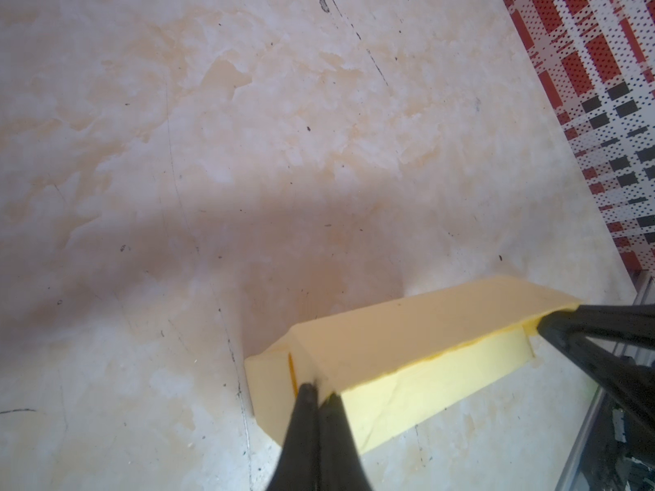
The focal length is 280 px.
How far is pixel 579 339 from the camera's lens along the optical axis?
15.1 cm

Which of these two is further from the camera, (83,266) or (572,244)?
(572,244)

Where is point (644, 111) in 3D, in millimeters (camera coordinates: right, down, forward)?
(502, -199, 454)

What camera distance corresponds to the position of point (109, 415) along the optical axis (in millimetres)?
156

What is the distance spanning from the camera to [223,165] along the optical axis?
0.686 feet

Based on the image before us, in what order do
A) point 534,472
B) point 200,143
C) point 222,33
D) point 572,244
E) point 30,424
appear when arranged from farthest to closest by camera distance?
point 572,244 → point 534,472 → point 222,33 → point 200,143 → point 30,424

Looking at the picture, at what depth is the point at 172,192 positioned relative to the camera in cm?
18.9

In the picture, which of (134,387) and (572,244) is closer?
(134,387)

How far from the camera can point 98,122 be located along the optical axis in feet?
0.576

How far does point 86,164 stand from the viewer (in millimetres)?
169

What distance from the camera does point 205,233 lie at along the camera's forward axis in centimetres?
19.5

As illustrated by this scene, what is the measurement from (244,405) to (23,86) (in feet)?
0.765

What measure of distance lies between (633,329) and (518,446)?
0.237 m

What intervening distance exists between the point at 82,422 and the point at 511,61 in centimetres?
62.6

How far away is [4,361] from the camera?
0.140 m

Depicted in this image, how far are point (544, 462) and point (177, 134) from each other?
1.572 ft

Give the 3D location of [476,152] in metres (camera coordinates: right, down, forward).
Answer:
(0.189, -0.111, 0.359)
